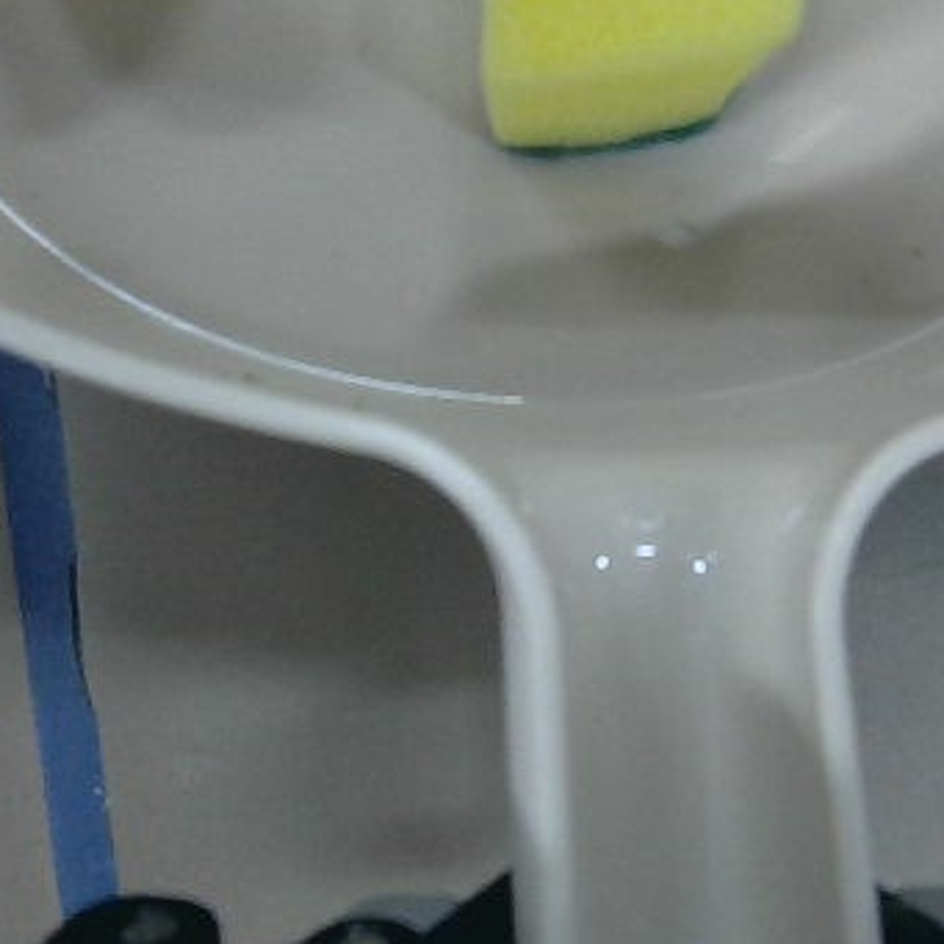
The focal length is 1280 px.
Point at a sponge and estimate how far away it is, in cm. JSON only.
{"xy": [646, 23], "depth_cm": 17.0}
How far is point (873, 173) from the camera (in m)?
0.189
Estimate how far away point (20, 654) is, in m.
0.207
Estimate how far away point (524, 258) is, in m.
0.185
